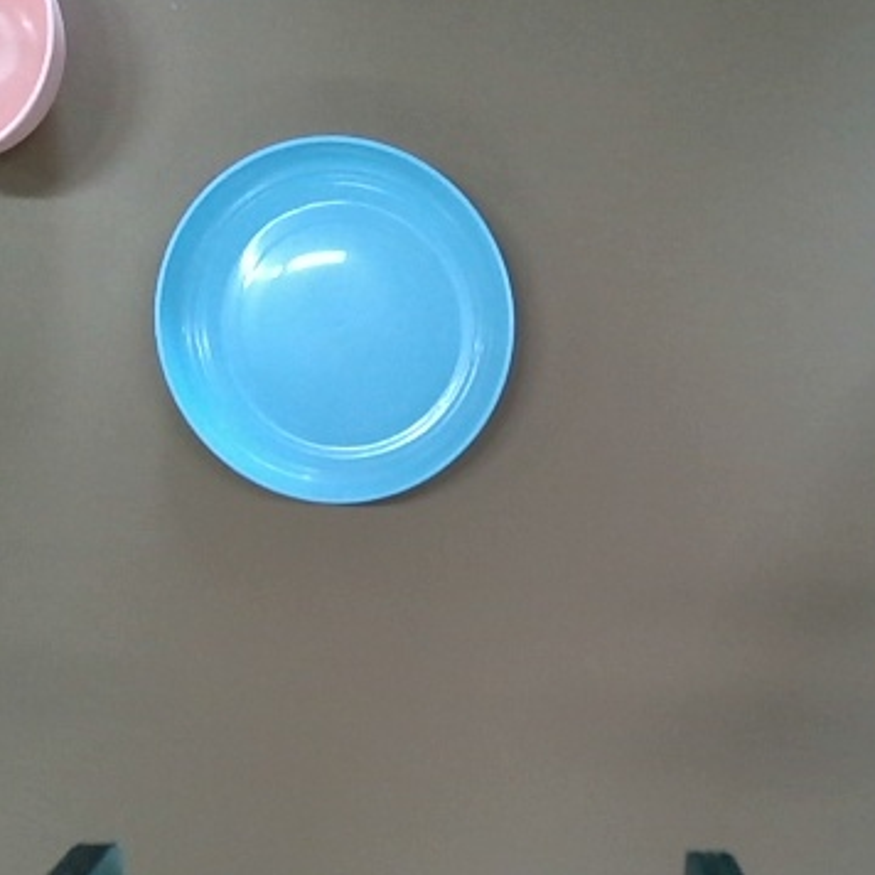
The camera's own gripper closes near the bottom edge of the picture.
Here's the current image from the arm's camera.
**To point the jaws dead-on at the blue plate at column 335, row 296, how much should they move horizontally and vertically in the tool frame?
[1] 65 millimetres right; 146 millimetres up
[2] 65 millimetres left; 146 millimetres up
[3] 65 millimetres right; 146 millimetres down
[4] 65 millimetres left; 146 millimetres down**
2

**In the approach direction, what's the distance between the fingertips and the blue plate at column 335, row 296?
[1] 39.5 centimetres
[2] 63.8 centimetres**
1

